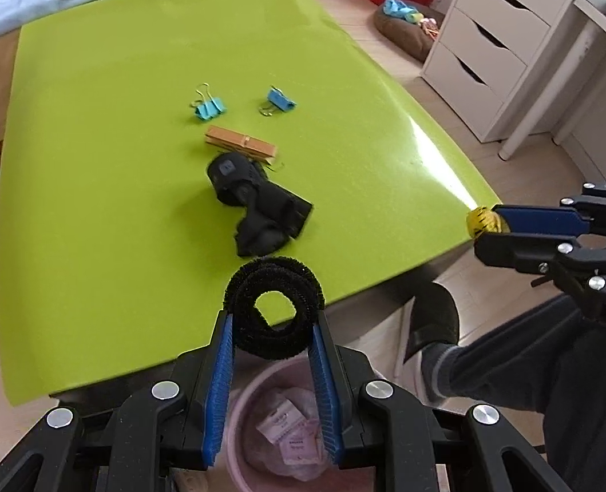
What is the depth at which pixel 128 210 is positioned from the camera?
9.41 inches

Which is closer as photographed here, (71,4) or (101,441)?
(101,441)

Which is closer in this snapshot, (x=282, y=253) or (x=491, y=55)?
(x=282, y=253)

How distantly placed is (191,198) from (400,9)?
140.1cm

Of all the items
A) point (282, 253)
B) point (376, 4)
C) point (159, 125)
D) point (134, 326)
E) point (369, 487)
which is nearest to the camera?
point (134, 326)

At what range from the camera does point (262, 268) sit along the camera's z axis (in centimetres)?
12.5

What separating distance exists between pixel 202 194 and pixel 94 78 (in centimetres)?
21.5

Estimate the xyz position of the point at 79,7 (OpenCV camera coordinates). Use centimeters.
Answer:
(-35.5, -39.3, 39.0)

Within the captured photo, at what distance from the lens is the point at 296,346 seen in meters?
0.121

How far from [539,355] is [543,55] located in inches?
33.87

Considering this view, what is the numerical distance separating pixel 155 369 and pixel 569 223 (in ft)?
0.836

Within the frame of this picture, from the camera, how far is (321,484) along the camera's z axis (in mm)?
431

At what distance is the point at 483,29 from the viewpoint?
80.9cm

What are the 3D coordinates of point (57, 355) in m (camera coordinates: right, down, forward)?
(-0.156, 0.073, 0.179)

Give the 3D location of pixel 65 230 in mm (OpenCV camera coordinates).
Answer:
(-176, -11, 220)

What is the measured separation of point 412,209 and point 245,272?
208 millimetres

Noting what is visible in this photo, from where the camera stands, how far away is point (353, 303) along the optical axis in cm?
27.6

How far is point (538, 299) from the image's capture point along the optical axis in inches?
30.32

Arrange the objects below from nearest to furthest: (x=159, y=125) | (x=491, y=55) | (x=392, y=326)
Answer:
(x=159, y=125), (x=392, y=326), (x=491, y=55)

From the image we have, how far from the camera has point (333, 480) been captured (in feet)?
1.414

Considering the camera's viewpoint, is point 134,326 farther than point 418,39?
No

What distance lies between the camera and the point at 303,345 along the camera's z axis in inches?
4.77

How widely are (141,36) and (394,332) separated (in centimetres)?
64.4
